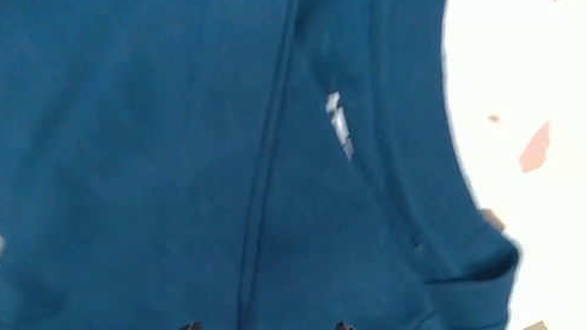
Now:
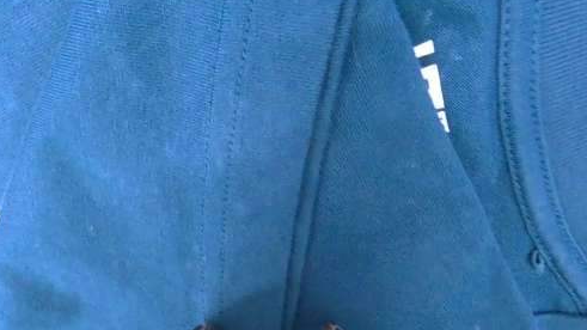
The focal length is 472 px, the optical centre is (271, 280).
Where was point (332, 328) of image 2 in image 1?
on the gripper
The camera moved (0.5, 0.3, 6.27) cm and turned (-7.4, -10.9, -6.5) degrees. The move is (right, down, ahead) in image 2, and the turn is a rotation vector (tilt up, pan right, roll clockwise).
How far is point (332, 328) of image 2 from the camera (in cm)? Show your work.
In image 1: it moves with the camera, so can't triangulate
Estimated depth ≈ 13.8 cm
